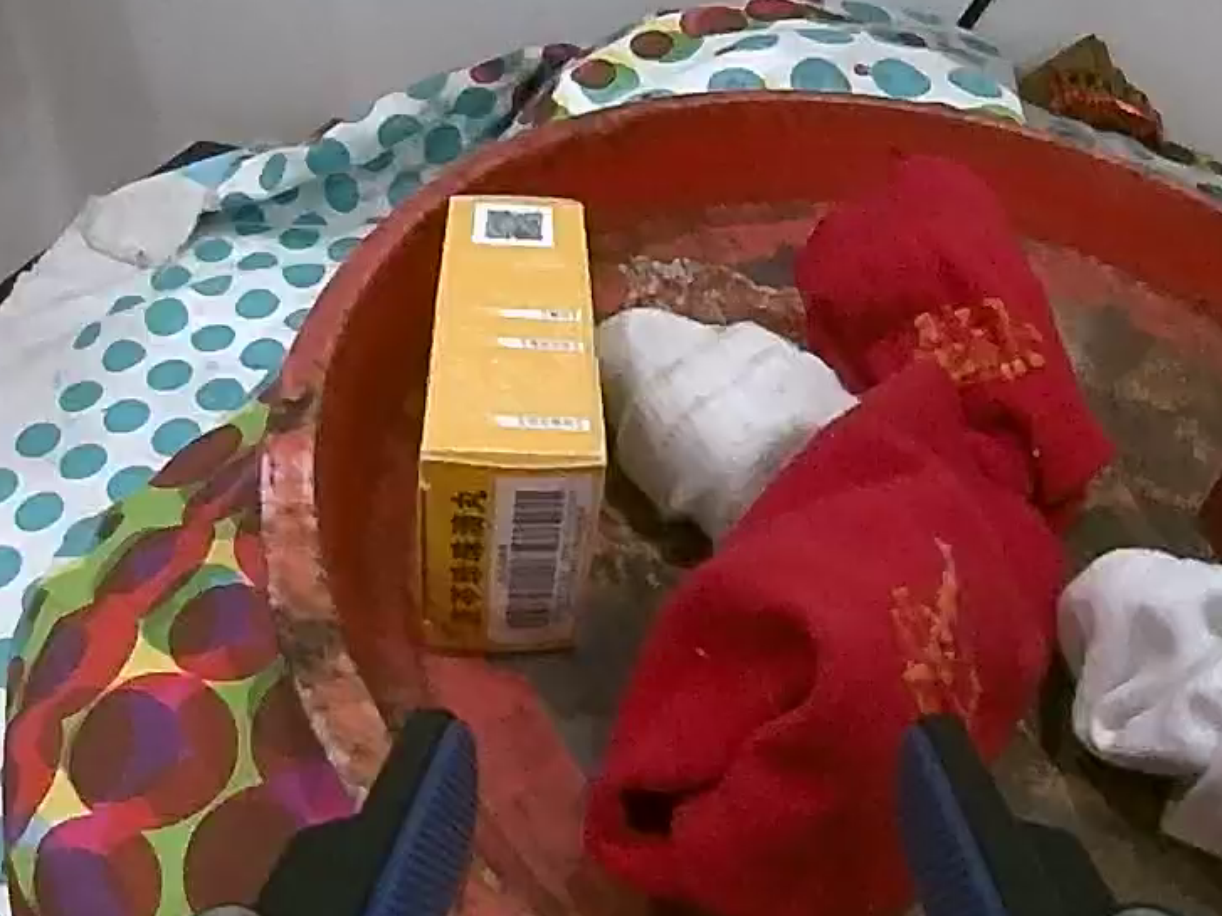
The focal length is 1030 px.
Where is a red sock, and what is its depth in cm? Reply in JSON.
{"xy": [890, 587], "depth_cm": 14.8}
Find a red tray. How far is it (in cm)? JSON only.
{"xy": [1207, 336], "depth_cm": 31.8}
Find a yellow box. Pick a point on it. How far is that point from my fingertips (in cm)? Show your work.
Where the fingertips would meet: pixel (679, 724), depth ≈ 13.1 cm
Yellow box: pixel (516, 412), depth ≈ 17.1 cm
Forward = object depth - fingertip depth = 17.1 - 13.1 = 4.0 cm
Right of the fingertips ≈ -2.7 cm
Down from the fingertips ≈ -4.2 cm
Straight-line distance = sqrt(forward^2 + right^2 + down^2) = sqrt(4.0^2 + (-2.7)^2 + (-4.2)^2) = 6.4 cm
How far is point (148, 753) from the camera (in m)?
0.17
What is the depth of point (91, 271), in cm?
52.3
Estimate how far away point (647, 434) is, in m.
0.21
